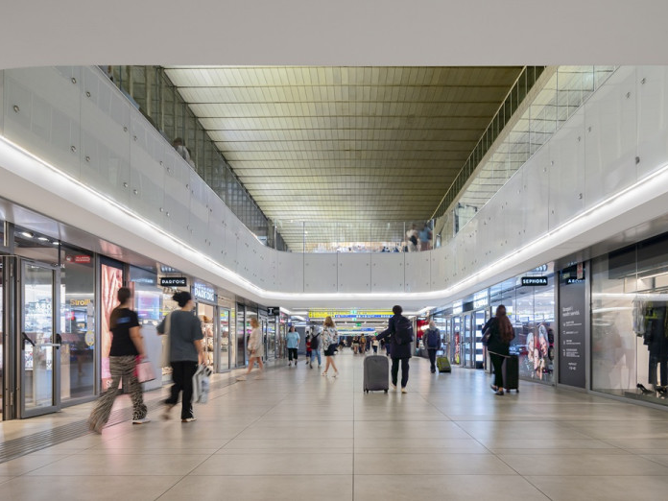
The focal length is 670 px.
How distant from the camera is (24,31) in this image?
3966 millimetres

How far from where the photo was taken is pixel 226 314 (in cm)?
2304

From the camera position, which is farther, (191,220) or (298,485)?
(191,220)

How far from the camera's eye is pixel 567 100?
1078 cm

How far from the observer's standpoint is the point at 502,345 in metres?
12.9

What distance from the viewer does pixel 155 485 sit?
4.93m

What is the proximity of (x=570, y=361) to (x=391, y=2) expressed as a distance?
11842 mm

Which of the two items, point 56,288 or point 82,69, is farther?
point 56,288

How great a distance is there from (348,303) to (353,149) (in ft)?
30.1

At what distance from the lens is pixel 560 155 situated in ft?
36.0

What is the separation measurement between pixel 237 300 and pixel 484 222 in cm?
1109

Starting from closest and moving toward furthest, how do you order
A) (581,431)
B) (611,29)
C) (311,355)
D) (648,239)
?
(611,29), (581,431), (648,239), (311,355)

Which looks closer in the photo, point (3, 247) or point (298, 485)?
point (298, 485)

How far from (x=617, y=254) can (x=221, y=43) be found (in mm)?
9610

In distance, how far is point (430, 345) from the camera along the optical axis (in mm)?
20849

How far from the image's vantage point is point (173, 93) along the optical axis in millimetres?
16530

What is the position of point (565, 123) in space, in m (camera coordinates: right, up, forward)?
(3.77, 2.07, 10.79)

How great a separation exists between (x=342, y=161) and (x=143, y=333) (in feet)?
41.0

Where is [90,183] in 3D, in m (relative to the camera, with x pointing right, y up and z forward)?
(-3.04, 0.84, 8.55)

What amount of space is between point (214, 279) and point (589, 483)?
14237 mm

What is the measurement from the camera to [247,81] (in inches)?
651

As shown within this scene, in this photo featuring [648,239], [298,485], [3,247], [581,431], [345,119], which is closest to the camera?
[298,485]

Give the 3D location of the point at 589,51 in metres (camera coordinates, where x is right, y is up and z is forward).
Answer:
(1.64, 1.28, 4.26)
